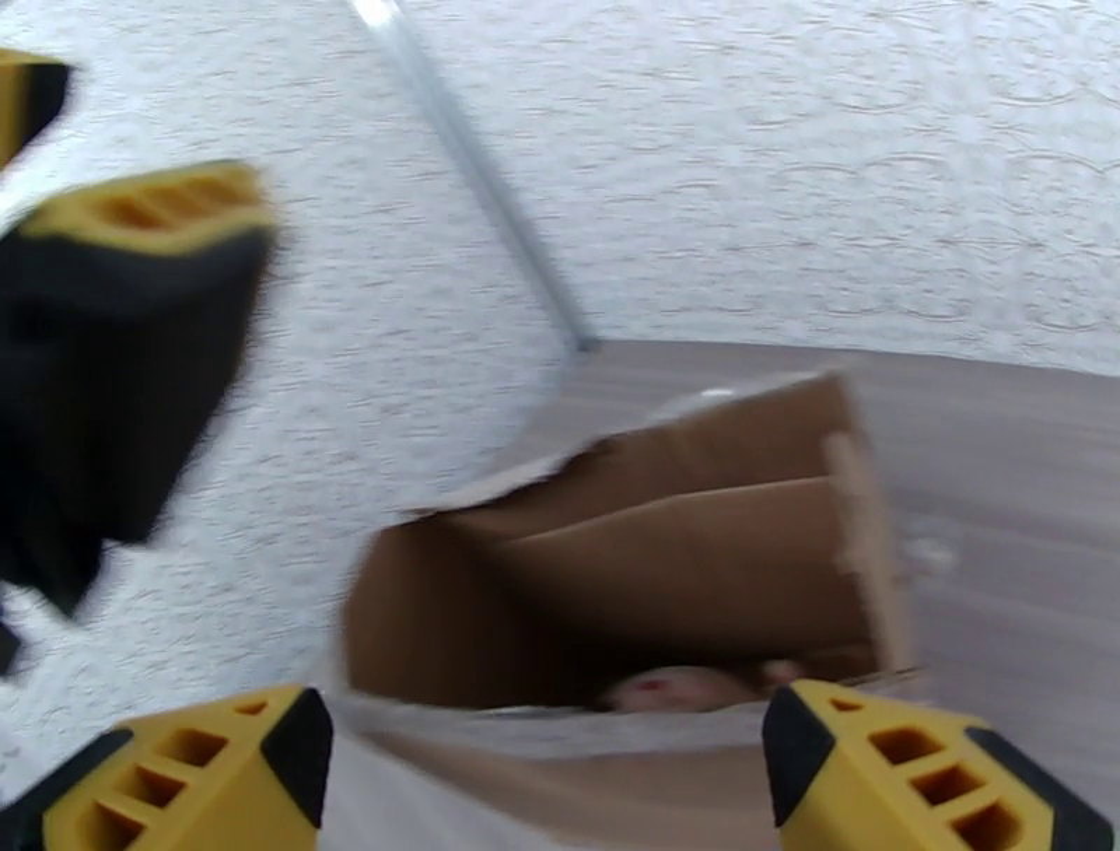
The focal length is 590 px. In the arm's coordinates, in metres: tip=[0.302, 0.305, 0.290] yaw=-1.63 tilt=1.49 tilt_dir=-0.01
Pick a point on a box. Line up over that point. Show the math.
Box: at (717, 536)
Going straight down, the gripper lands at: (567, 722)
Gap right in the picture ≈ 0.016 m
Gap up in the picture ≈ 0.155 m
Picture right, in the arm's axes = (cos(yaw), sin(yaw)) = (cos(-1.63), sin(-1.63)) = (-0.059, -0.998)
Picture up, in the arm's axes = (-sin(yaw), cos(yaw)) = (0.998, -0.059)
Move = gap right × picture right + gap up × picture up = 0.016 × (-0.059, -0.998) + 0.155 × (0.998, -0.059) = (0.154, -0.025) m
Goal = tip + move = (0.302, 0.305) + (0.154, -0.025) = (0.456, 0.280) m
Distance to move = √(0.154² + (-0.025)²) = 0.156 m
Already lined up (within 0.02 m)? 0.156 ≥ 0.02, so no
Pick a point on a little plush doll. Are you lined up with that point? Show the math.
Little plush doll: at (667, 689)
Going straight down, the gripper lands at: (567, 722)
Gap right in the picture ≈ -0.035 m (measured in the arm's xy plane; from this camera angle, the point appears right of the landing spot)
Gap up in the picture ≈ 0.108 m
Picture right, in the arm's axes = (cos(yaw), sin(yaw)) = (cos(-1.63), sin(-1.63)) = (-0.059, -0.998)
Picture up, in the arm's axes = (-sin(yaw), cos(yaw)) = (0.998, -0.059)
Move = gap right × picture right + gap up × picture up = -0.035 × (-0.059, -0.998) + 0.108 × (0.998, -0.059) = (0.110, 0.029) m
Goal = tip + move = (0.302, 0.305) + (0.110, 0.029) = (0.412, 0.334) m
Distance to move = √(0.110² + 0.029²) = 0.114 m
Lined up (within 0.02 m)? 0.114 ≥ 0.02, so no
